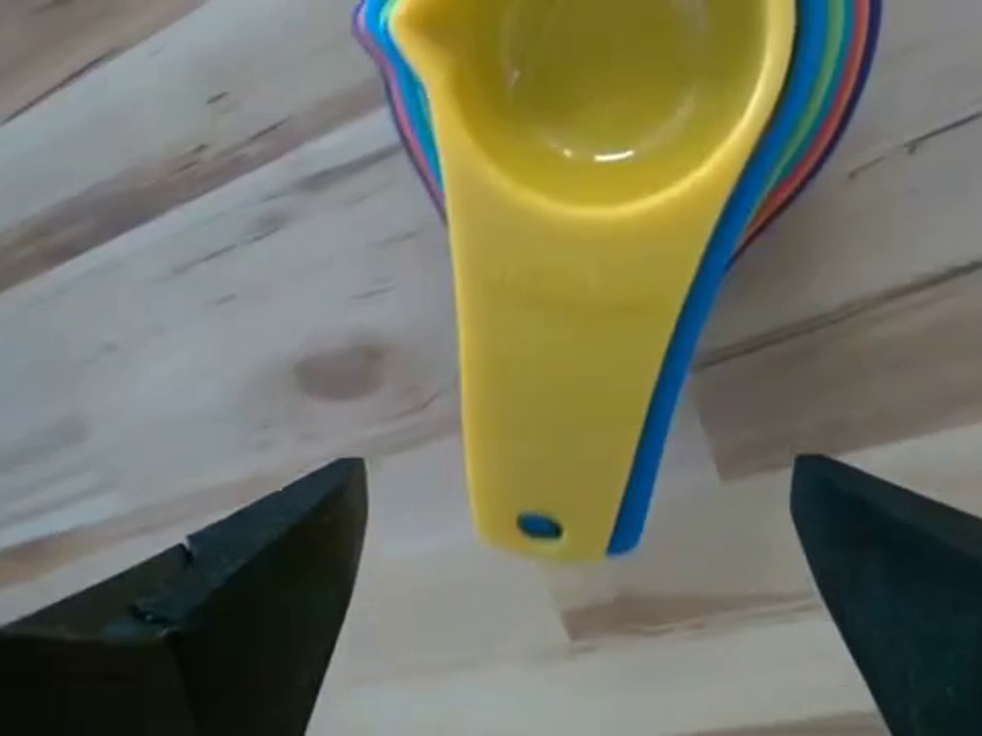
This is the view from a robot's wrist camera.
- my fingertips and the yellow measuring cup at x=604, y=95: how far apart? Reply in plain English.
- Straight-line range from the fingertips to the yellow measuring cup at x=604, y=95: 63mm.
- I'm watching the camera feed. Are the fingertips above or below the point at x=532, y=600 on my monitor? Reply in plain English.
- In the 2D image, the fingertips are above the point at x=532, y=600.
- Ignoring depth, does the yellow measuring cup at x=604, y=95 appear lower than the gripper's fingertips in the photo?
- No.
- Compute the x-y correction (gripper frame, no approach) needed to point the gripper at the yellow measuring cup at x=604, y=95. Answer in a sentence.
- In gripper coordinates, pointing the fingers straight at the yellow measuring cup at x=604, y=95 calls for a shift of 2mm to the right and 60mm up.
